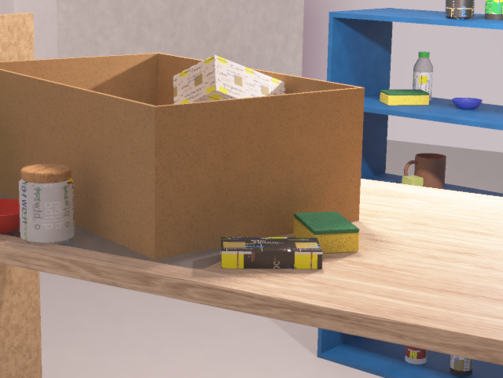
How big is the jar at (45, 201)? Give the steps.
True span ≈ 12.2 cm
Edge pixels: (45, 164), (47, 244)
Span in pixels = √((47 - 45)² + (244 - 164)²) = 80 px
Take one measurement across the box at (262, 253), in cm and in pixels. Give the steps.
True span ≈ 14.2 cm
Edge pixels: (221, 253), (322, 253)
Span in pixels = 322 - 221 = 101 px
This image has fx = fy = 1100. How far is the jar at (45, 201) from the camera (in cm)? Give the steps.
Depth = focal length × true span / span in pixels = 1100 × 12.2 / 80 = 167.8 cm
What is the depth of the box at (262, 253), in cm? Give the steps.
Depth = focal length × true span / span in pixels = 1100 × 14.2 / 101 = 154.7 cm
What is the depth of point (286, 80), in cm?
191.0
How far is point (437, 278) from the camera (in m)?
1.51
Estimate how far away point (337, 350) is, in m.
3.11
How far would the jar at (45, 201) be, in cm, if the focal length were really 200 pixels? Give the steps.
Depth = focal length × true span / span in pixels = 200 × 12.2 / 80 = 30.5 cm
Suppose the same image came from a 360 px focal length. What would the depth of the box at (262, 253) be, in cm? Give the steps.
Depth = focal length × true span / span in pixels = 360 × 14.2 / 101 = 50.6 cm
